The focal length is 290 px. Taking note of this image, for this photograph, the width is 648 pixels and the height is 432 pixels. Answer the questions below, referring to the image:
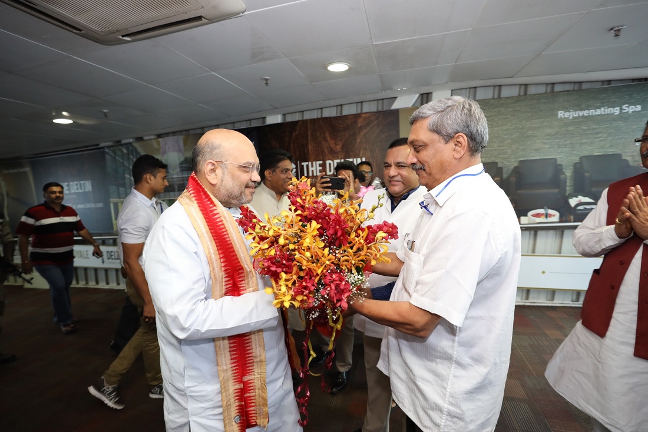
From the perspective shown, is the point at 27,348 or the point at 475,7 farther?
the point at 27,348

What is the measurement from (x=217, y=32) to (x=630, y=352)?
3422 mm

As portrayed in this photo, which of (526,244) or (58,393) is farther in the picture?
(526,244)

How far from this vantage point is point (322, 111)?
192 inches

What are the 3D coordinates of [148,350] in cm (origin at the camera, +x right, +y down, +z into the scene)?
(-151, 116, 249)

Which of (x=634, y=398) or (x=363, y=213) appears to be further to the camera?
(x=634, y=398)

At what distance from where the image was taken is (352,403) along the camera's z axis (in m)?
2.44

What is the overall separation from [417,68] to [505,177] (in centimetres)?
204

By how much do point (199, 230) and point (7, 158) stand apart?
9659 millimetres

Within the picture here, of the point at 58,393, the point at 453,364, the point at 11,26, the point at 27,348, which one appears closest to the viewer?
the point at 453,364

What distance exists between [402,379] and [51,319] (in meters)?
5.75

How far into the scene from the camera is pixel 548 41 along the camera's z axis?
2.82 m

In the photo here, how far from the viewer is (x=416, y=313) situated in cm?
104

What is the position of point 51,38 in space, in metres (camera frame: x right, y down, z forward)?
(-2.17, -1.41, 2.31)

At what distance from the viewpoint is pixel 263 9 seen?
2150 millimetres

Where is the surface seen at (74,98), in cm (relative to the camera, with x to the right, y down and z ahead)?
(-314, -148, 365)

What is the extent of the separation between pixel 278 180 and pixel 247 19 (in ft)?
4.47

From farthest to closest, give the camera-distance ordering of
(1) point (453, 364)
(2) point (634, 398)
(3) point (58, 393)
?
(3) point (58, 393) → (2) point (634, 398) → (1) point (453, 364)

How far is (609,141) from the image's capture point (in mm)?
3773

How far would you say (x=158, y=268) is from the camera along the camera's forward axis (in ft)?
3.75

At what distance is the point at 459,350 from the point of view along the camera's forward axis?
1.10 metres

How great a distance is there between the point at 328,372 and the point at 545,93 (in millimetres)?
4458

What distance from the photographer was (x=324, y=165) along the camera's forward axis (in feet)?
16.2
